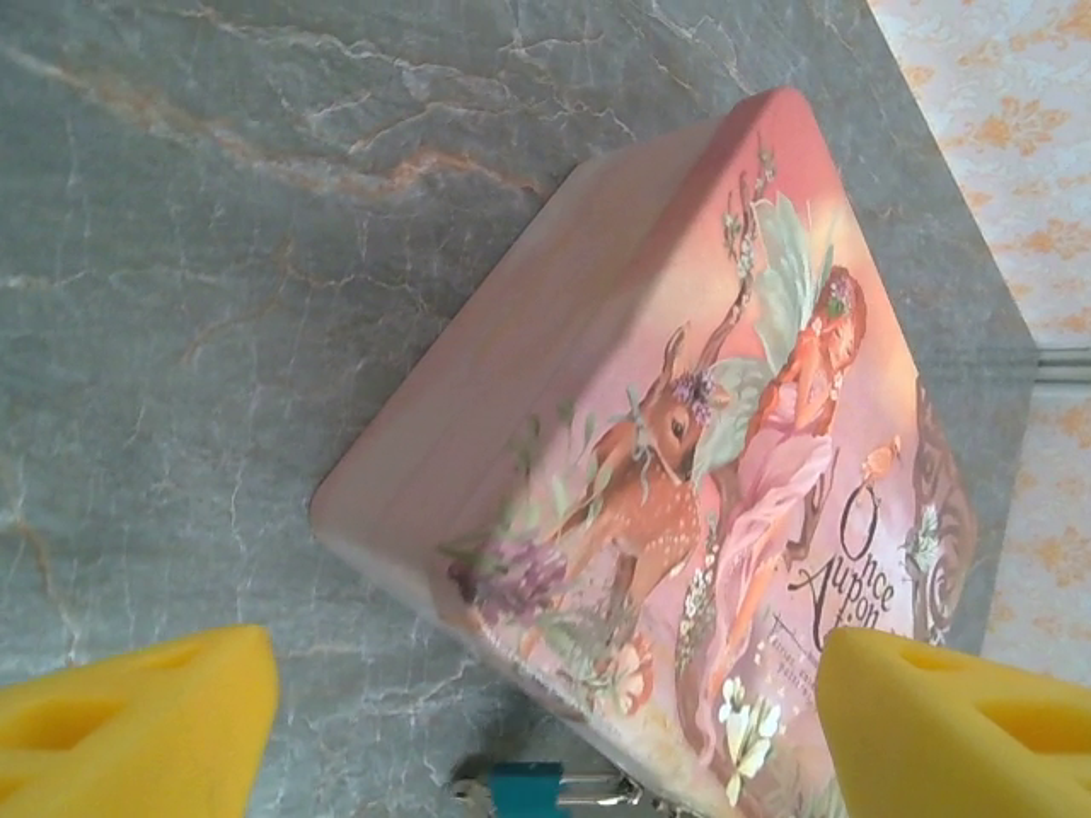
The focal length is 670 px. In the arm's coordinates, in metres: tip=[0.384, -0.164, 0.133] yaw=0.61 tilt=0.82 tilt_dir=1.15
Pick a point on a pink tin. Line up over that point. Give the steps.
Pink tin: at (665, 464)
Where the gripper would land: (252, 519)
Gap right in the image: about 0.070 m
Gap up in the image: about 0.016 m
Image right, in the arm's axes = (cos(yaw), sin(yaw)) = (cos(0.61), sin(0.61)) = (0.820, 0.573)
Image up, in the arm's axes = (-sin(yaw), cos(yaw)) = (-0.573, 0.820)
Move = gap right * image right + gap up * image up = 0.070 * (0.820, 0.573) + 0.016 * (-0.573, 0.820) = (0.048, 0.053) m
Target = tip + move = (0.384, -0.164) + (0.048, 0.053) = (0.432, -0.111) m
Length of the move = sqrt(0.048^2 + 0.053^2) = 0.072 m
Lined up to begin with (within 0.02 m)? 0.072 >= 0.02, so no
